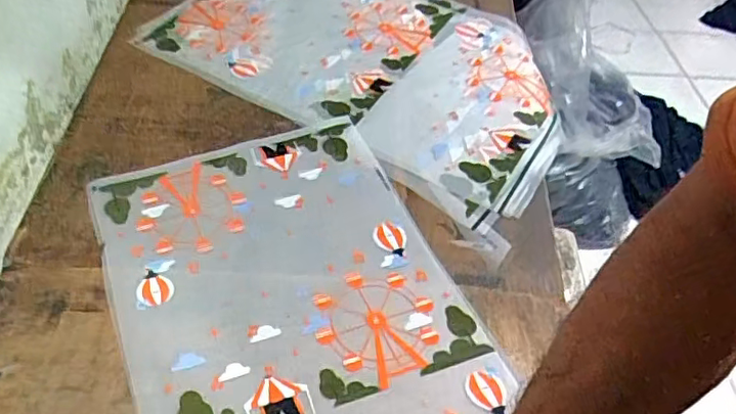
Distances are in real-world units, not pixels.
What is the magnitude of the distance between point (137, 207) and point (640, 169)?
1.549 m

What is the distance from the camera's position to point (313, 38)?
93.2cm

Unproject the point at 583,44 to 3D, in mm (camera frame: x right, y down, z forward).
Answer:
(579, -437, 1729)

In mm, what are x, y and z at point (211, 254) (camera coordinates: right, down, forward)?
(-172, 52, 671)

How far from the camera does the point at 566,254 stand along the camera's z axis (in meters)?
0.745

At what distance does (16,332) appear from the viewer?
57.7 cm

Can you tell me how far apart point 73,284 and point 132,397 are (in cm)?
15.6

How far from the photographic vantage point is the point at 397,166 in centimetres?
78.0

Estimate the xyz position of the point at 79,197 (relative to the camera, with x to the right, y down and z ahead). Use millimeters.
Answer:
(-343, -11, 716)

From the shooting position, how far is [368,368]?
58.4 centimetres

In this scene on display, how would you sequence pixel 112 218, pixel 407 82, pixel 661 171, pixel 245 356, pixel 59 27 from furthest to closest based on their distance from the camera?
pixel 661 171, pixel 407 82, pixel 59 27, pixel 112 218, pixel 245 356

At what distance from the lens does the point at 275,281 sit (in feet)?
2.137

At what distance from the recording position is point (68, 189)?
724 millimetres

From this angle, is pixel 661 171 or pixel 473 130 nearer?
pixel 473 130

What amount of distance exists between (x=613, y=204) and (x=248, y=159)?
1.357 metres

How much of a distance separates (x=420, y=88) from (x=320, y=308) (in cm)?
38.4

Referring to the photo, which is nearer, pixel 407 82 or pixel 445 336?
pixel 445 336

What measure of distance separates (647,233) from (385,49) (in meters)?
0.630

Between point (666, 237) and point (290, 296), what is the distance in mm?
383

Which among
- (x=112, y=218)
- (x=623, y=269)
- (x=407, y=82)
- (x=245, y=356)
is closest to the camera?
(x=623, y=269)

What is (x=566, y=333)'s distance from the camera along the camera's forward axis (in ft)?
1.244

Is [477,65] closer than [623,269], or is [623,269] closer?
[623,269]

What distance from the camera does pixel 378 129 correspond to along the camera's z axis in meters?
0.811
